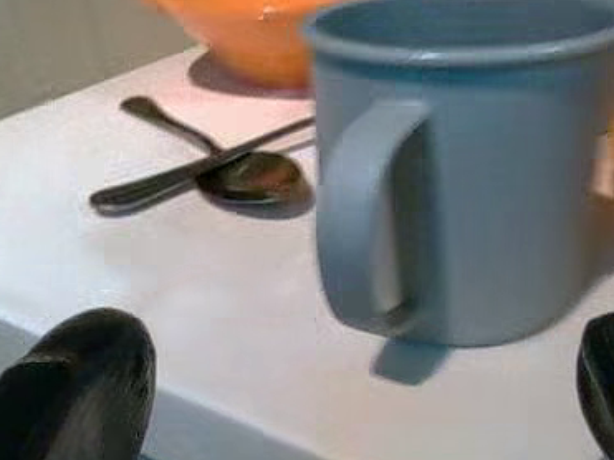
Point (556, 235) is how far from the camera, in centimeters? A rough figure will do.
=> 17cm
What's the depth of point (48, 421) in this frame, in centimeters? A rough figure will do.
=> 7cm
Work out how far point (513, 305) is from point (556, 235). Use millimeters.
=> 21mm
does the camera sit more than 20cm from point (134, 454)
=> No
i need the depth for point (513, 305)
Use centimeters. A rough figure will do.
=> 18cm
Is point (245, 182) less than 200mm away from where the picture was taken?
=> No
